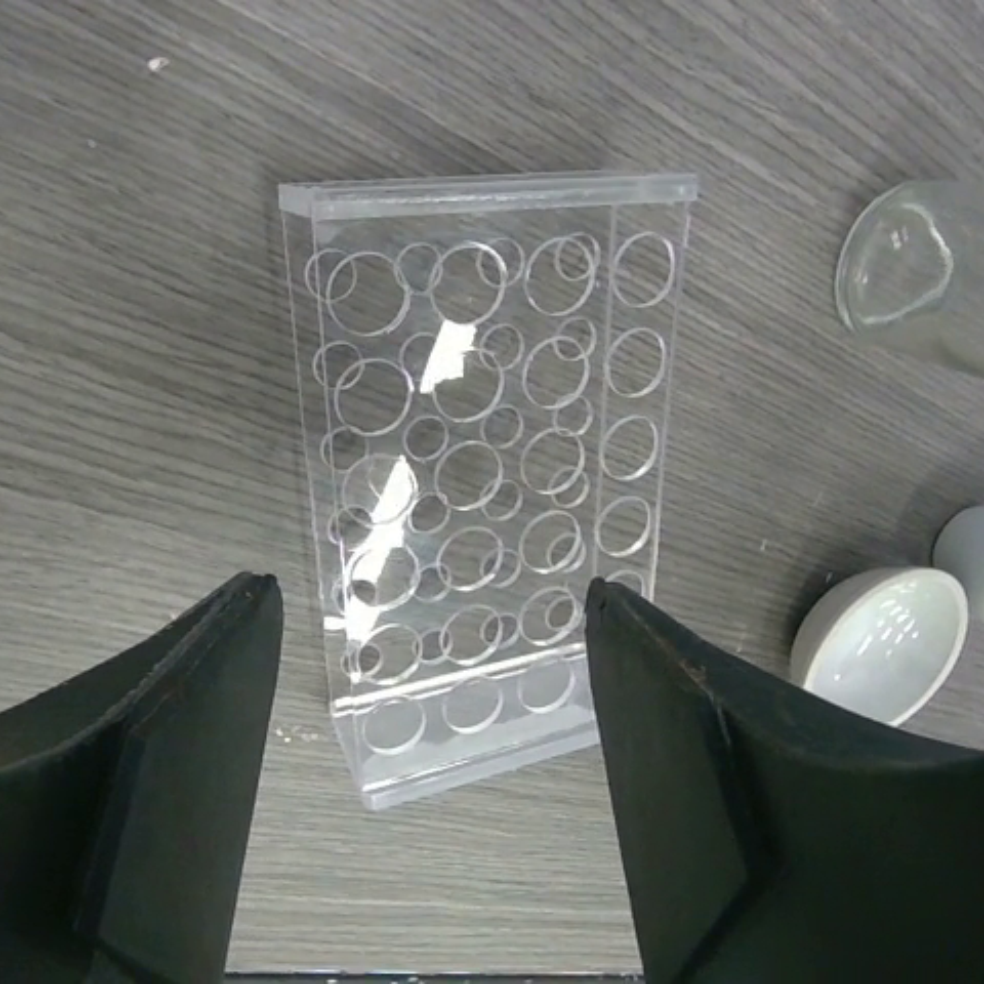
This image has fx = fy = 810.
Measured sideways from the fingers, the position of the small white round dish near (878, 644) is 14.4 cm to the right.
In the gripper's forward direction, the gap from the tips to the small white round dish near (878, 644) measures 4.7 cm.
